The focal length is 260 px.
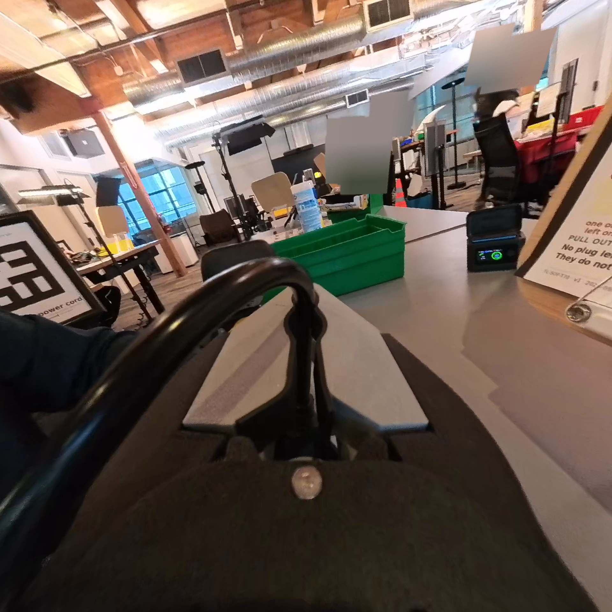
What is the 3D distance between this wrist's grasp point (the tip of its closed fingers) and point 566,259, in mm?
190

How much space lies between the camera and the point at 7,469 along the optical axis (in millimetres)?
267

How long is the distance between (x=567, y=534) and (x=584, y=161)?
24.3 cm

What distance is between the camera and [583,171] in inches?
7.32

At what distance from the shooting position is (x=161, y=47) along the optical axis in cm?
354.2

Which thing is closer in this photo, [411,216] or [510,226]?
[510,226]

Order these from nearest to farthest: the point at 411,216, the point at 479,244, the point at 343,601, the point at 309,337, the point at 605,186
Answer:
the point at 343,601 < the point at 309,337 < the point at 605,186 < the point at 479,244 < the point at 411,216

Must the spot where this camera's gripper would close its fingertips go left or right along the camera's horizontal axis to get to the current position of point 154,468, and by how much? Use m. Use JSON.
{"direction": "left", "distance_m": 0.032}

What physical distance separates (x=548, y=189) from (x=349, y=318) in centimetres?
274.4

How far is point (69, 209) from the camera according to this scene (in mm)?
4398

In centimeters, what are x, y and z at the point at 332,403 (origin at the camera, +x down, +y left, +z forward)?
(2.7, -0.7, 7.0)

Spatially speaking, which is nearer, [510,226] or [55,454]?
[55,454]

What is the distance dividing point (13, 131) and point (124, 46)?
87.85 inches

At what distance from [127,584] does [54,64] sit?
5.083 meters

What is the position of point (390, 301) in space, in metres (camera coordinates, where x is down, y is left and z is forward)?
(-0.008, -0.141, 0.429)

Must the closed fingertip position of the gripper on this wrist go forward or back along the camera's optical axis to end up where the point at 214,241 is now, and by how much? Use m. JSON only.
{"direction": "forward", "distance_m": 4.255}

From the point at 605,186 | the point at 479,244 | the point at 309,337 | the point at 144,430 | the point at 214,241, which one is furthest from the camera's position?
the point at 214,241

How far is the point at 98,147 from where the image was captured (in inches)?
184.13

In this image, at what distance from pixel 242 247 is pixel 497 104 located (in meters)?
4.931

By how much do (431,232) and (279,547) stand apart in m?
0.774

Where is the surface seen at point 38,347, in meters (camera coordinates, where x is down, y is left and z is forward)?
(0.054, 0.346, 0.332)

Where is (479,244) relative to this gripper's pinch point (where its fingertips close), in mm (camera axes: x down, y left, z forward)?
(-86, -280, 261)

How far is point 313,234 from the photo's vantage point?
2.100 feet

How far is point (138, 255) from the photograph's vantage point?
243.4 centimetres

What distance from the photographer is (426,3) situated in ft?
11.920

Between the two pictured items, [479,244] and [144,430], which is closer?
[144,430]

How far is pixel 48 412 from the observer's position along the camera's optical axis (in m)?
0.346
